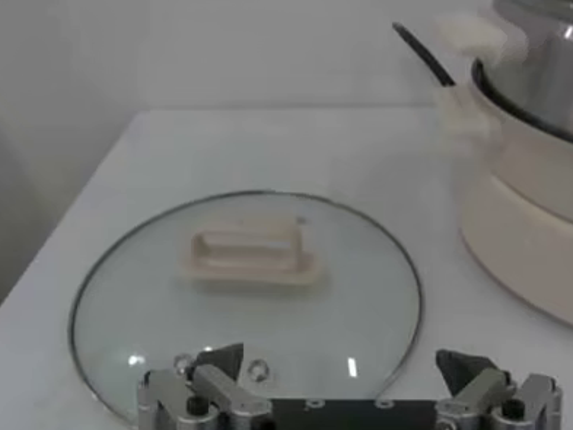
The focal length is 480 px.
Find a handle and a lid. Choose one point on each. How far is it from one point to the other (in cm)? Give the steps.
Handle: at (247, 249), depth ~ 38.3 cm
Lid: at (270, 271), depth ~ 37.6 cm
Gap in the image plane ~ 2.6 cm
Depth gap = 38.3 - 37.6 = 0.7 cm
Total distance = sqrt(gap in the image plane**2 + depth gap**2) = sqrt(2.6**2 + 0.7**2) = 2.7 cm
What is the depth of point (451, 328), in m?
0.37
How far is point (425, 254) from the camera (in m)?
0.44
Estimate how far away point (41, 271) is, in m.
0.43
